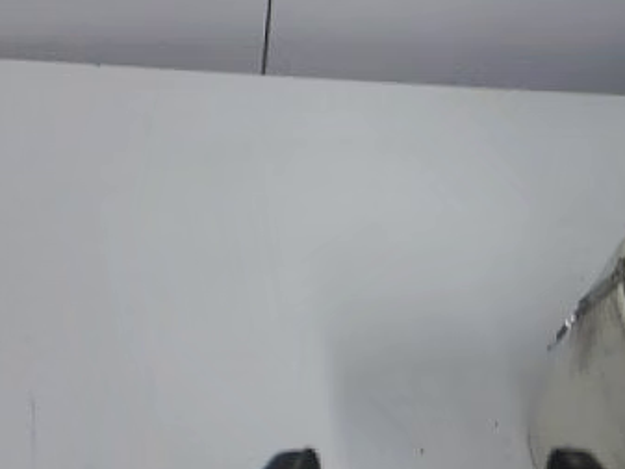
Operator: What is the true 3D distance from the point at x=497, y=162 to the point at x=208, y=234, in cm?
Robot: 22.7
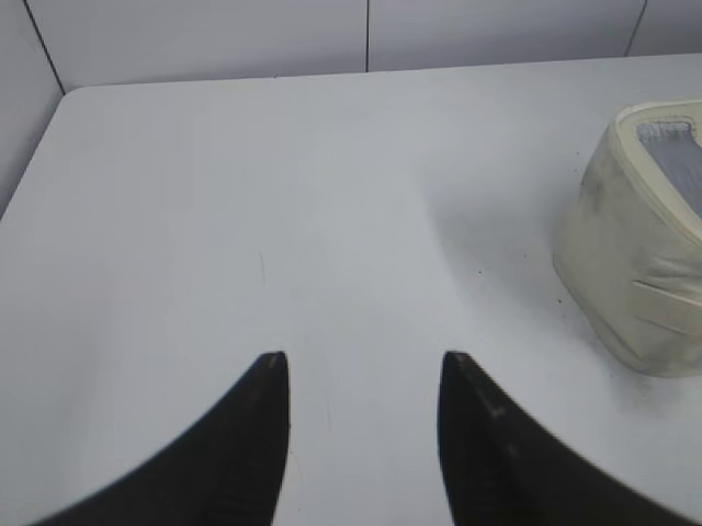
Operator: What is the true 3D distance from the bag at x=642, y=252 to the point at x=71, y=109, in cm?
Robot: 58.9
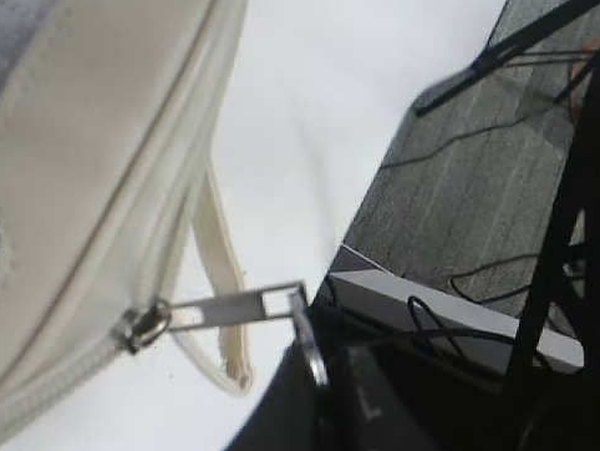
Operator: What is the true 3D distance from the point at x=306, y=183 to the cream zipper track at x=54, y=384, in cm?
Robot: 14.0
